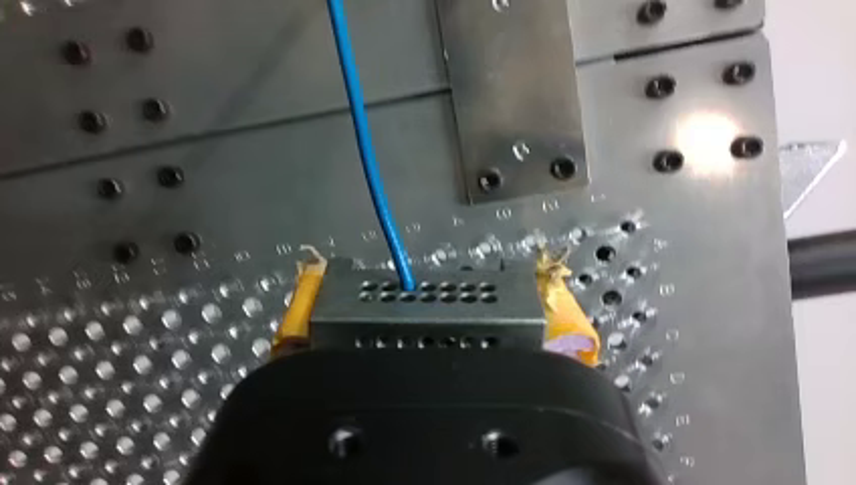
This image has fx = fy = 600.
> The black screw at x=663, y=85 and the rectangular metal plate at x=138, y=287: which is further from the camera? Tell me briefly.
Farther: the rectangular metal plate
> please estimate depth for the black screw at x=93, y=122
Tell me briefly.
Maybe 27.7cm.
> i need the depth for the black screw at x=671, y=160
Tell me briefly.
Around 24.9cm.
